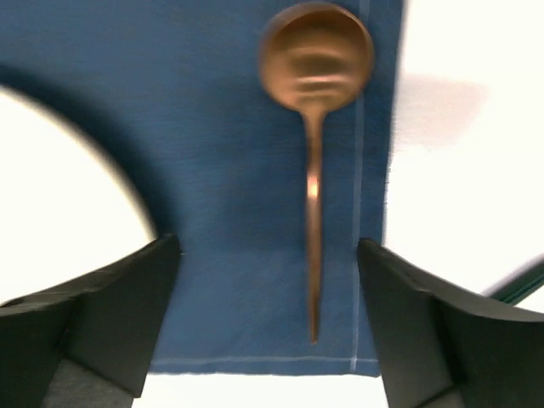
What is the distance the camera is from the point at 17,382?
63mm

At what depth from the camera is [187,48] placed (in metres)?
0.157

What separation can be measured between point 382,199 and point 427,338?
11.6 cm

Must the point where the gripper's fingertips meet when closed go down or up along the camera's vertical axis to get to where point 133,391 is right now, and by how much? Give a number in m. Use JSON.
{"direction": "down", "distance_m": 0.042}

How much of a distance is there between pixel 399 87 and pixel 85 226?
0.637ft

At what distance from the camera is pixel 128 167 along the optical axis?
0.612 ft

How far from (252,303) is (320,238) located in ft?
0.231

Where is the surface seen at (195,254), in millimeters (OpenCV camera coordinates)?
(-54, 34, 212)

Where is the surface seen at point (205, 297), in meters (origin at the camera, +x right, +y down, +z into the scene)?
(-0.051, 0.065, 0.228)

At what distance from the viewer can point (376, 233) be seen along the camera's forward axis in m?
0.198

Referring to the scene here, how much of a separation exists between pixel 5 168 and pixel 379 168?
208mm

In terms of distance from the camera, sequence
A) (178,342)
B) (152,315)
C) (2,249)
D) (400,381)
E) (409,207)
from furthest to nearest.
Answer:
(178,342), (2,249), (409,207), (152,315), (400,381)

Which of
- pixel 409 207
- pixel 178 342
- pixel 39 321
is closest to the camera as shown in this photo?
pixel 39 321

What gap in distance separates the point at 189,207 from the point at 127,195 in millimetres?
38

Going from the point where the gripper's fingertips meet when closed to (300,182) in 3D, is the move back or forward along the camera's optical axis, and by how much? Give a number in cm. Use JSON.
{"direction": "forward", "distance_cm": 3.7}

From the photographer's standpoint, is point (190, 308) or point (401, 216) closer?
point (401, 216)

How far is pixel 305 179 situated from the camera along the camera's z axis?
18.5 centimetres

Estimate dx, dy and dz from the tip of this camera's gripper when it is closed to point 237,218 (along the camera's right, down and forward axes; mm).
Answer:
(-19, -9, 50)

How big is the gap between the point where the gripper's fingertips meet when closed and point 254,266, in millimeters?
70

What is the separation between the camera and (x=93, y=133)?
0.586 ft

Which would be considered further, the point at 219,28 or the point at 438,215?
the point at 438,215

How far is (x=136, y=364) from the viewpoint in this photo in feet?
0.352

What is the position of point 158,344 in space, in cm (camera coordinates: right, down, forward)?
(-9.2, 10.8, 25.0)

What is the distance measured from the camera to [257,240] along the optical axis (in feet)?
0.673

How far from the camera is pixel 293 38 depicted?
13.5cm

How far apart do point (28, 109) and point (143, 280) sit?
0.104 metres

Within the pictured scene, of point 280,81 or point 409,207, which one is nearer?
point 280,81
